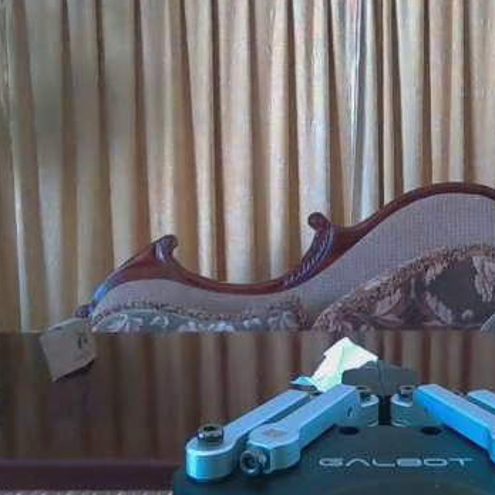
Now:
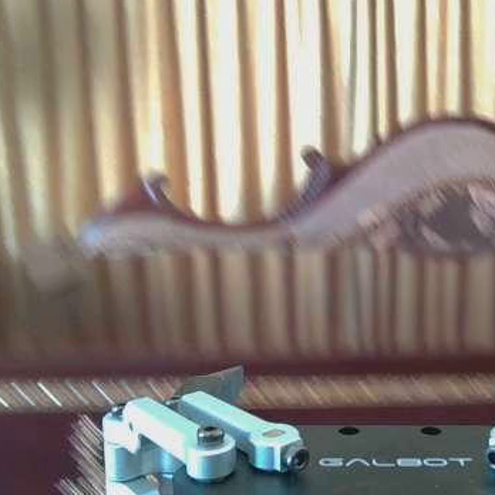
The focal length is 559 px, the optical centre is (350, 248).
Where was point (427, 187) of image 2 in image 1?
[430, 251]
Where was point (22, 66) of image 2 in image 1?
[43, 131]
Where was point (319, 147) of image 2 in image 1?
[326, 214]
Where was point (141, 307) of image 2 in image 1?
[148, 396]
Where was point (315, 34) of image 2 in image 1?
[323, 104]
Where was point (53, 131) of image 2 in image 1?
[69, 193]
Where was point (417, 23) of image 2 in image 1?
[421, 93]
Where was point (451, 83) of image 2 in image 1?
[454, 151]
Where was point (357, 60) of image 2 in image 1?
[364, 128]
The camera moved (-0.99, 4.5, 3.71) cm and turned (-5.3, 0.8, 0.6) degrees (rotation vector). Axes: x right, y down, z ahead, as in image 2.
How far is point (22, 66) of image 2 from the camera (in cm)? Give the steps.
Same point in image 1: (43, 131)
Lens distortion: too large to triangulate
Depth ≈ 242.9 cm
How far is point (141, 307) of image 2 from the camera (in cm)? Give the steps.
Same point in image 1: (148, 396)
Lens distortion: small
Without the rotation = (148, 396) rotated by (5.3, -0.8, -0.6) degrees = (145, 345)
Shift in y = 345 − 307 = 38 px
Pixels from centre = 345 − 248 = 97 px
Depth = (focal length × move down − pixels from centre × move ahead) ÷ shift = (559 × 4.5 − 97 × 3.71) ÷ 38 = (2515.5 − 359.87) ÷ 38 = 2155.63 ÷ 38 = 56.7 cm
